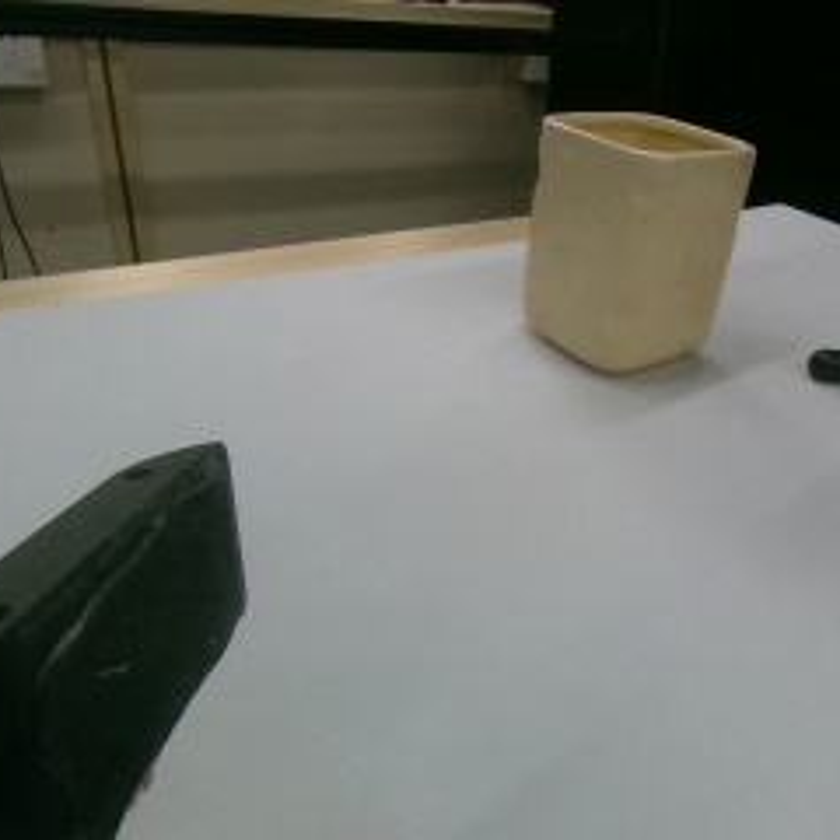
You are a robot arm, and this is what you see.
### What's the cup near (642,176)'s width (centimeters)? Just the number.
9.7

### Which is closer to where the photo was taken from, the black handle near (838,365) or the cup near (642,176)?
cup

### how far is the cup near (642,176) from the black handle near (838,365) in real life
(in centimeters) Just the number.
15.2

